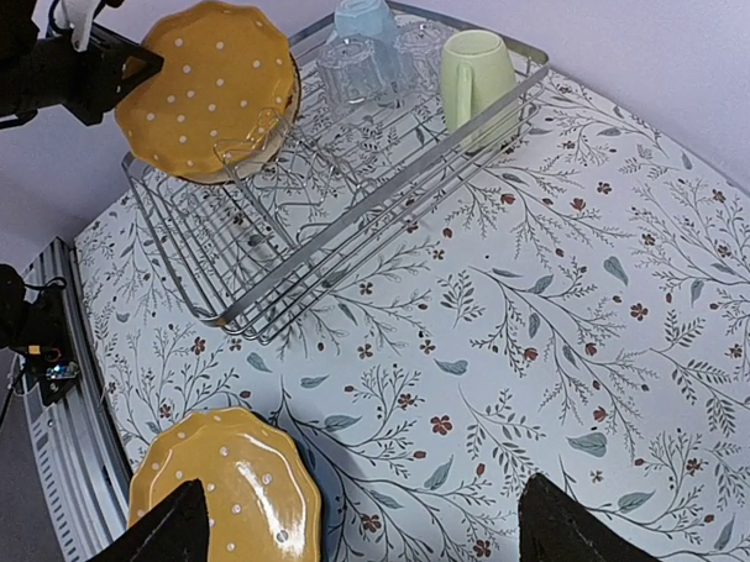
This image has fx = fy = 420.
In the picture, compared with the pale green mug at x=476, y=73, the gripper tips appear lower.
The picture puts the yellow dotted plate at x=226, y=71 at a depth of 39 cm.
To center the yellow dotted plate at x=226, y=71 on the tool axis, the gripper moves 14 cm left and 13 cm up.
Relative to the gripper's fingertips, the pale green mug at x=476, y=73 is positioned 11 cm right, 12 cm up and 33 cm forward.
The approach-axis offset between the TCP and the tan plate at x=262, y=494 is 14 cm.
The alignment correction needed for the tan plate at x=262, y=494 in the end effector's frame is 7 cm left and 18 cm down.
